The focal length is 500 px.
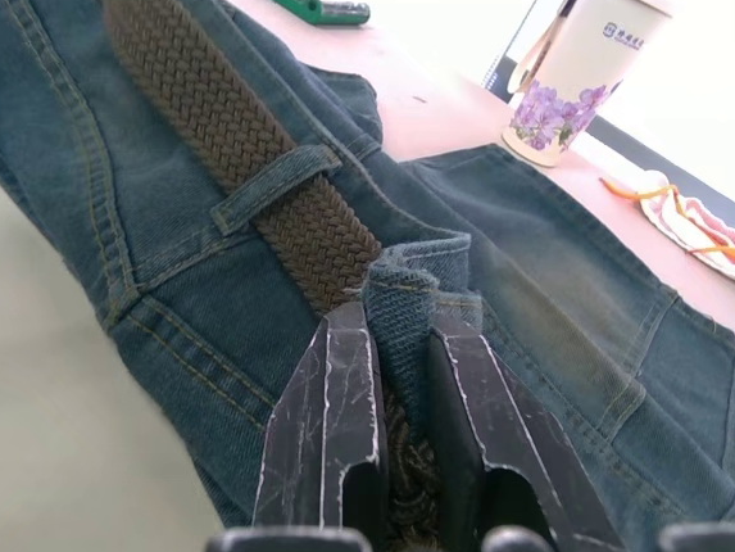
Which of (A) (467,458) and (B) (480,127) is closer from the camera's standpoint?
(A) (467,458)

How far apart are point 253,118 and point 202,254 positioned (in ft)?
0.14

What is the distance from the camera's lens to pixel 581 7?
1.386 feet

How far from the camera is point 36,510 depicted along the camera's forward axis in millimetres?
128

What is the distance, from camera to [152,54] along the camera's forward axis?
158mm

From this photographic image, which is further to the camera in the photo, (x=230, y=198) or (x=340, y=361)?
(x=230, y=198)

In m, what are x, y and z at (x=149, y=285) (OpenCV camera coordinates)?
(-0.066, 0.003, 0.151)

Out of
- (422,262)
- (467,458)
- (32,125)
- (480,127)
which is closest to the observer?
(467,458)

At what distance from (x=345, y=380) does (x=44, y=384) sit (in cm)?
12.5

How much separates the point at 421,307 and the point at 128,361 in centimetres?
10.9

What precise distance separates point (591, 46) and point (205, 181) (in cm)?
39.3

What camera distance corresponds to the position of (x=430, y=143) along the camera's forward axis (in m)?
0.43

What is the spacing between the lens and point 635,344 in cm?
31.1

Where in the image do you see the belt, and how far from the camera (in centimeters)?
[204,114], 15.0 centimeters

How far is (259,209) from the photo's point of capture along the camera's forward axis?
14.3 cm

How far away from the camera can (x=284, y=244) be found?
143 mm

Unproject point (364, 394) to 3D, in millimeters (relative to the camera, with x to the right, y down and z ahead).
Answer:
(0, 16, 66)

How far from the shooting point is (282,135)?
0.14 m
